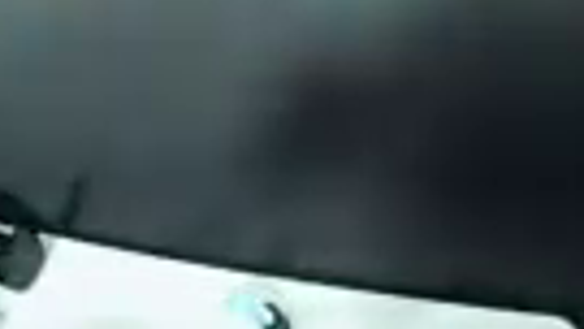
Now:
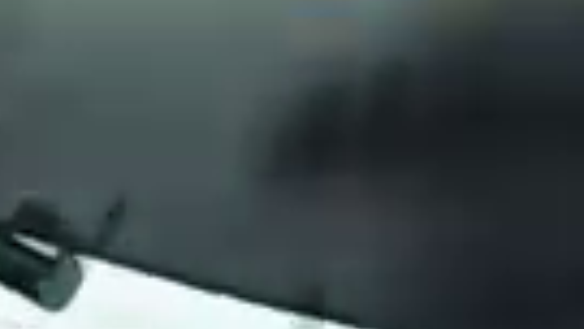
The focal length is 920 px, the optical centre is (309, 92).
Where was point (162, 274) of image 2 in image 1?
[123, 246]
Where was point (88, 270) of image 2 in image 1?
[51, 248]
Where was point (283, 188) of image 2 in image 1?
[245, 154]
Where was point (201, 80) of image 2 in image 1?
[158, 53]
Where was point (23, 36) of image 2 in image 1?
out of view
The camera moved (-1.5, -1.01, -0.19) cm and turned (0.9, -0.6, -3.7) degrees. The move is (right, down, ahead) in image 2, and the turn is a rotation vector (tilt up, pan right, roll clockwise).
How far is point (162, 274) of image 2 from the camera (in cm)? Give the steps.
Match in image 1: (123, 246)
Lens distortion: small
With the camera's turn undone = (123, 246) rotated by (-0.9, 0.6, 3.7) degrees = (123, 249)
Disparity in x = 123 - 162 = -39 px
Pixels from centre = 123 - 309 = -186 px
Depth = (focal length × move right - pixels from centre × move ahead) / disparity = (920 × (-1.5) - (-186) × (-0.19)) / (-39) = (-1380 - 35.34) / (-39) = -1415.34 / (-39) = 36.3 cm
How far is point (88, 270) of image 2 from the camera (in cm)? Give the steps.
Match in image 1: (51, 248)
Lens distortion: too large to triangulate
Depth by eye ≈ 37.1 cm
